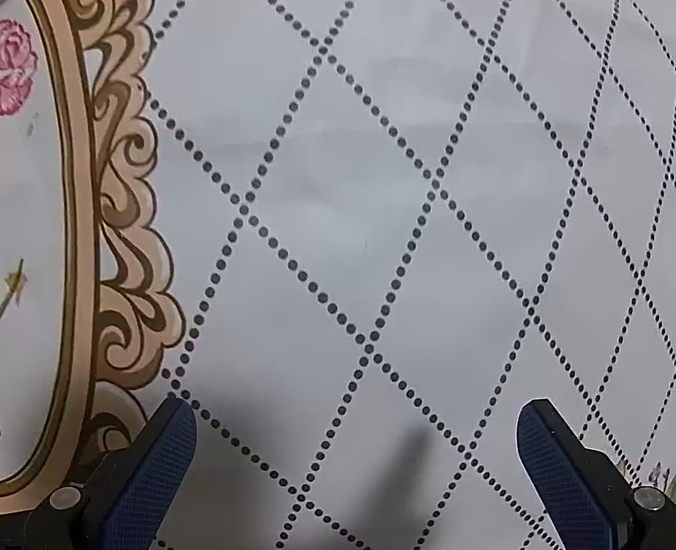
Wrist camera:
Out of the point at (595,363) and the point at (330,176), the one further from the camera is the point at (595,363).
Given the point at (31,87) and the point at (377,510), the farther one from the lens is the point at (377,510).
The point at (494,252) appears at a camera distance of 0.168 m.
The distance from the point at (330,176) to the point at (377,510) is 0.130 m.
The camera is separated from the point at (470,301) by 0.167 m.
